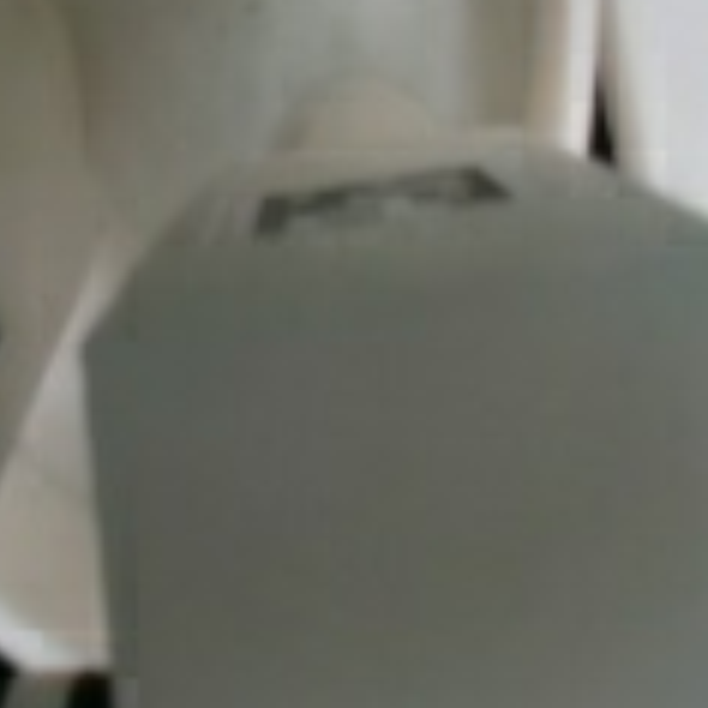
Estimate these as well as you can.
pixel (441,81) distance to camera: 5.2 inches.
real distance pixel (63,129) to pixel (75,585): 1.7 inches.
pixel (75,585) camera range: 5.9 inches.
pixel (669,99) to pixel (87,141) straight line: 3.1 inches.
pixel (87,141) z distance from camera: 5.3 inches.
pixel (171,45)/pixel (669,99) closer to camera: Pixel (669,99).
